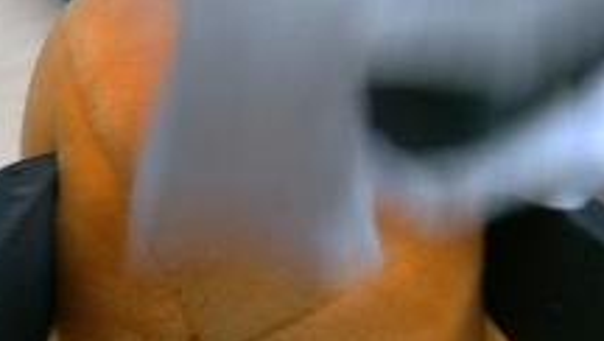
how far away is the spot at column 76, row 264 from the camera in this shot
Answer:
8 cm
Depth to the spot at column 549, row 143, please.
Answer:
8 cm
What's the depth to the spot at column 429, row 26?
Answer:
6 cm
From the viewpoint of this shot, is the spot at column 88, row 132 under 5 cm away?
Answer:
No
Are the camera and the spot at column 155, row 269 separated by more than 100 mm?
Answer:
No
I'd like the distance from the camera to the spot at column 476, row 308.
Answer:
9 cm
